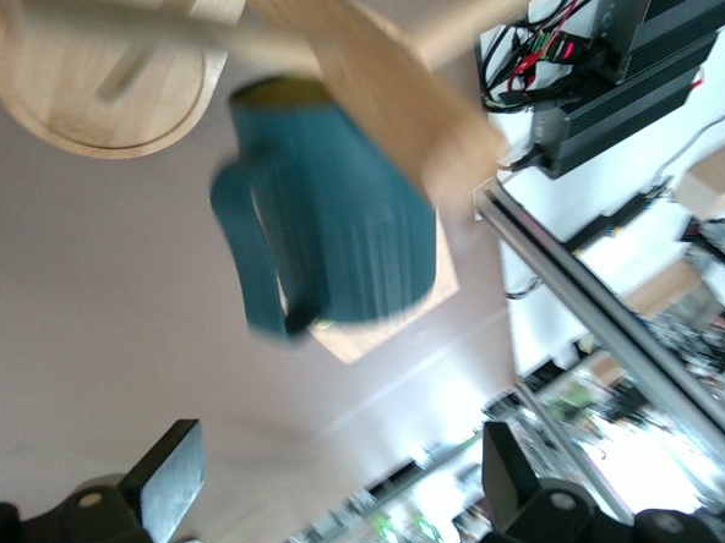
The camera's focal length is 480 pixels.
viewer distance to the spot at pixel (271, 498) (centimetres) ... 121.4
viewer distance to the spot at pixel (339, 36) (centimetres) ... 13.9
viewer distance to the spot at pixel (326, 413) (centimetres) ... 98.5
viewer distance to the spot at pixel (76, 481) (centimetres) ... 68.6
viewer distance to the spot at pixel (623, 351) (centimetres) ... 51.2
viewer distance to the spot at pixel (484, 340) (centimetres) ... 117.4
